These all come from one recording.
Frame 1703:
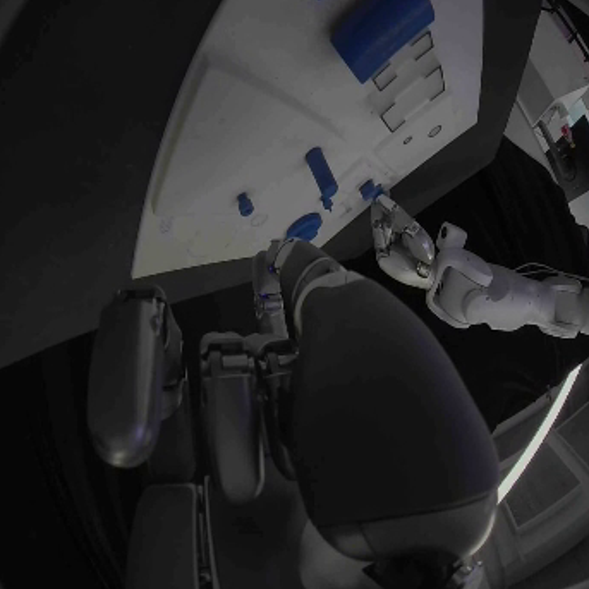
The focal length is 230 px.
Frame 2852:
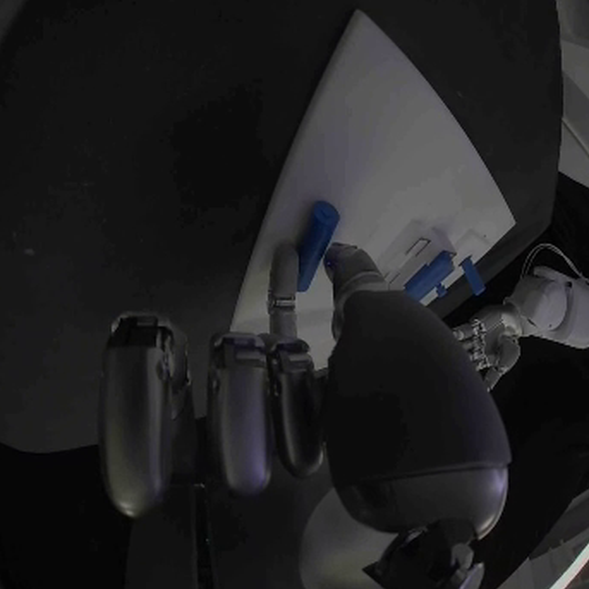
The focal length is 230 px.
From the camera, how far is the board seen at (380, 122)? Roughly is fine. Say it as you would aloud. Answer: nine centimetres
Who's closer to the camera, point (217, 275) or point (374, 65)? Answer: point (374, 65)
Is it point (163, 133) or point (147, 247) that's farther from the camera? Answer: point (147, 247)
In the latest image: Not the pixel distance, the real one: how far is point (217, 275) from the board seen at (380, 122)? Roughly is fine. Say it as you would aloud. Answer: twelve centimetres
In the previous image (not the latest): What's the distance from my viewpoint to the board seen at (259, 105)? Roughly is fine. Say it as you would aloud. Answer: thirteen centimetres
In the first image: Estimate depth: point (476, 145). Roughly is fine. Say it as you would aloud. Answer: thirty-six centimetres
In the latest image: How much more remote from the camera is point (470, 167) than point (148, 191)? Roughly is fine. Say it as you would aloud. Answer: five centimetres
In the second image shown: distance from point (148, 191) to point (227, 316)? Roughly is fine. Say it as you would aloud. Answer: eleven centimetres
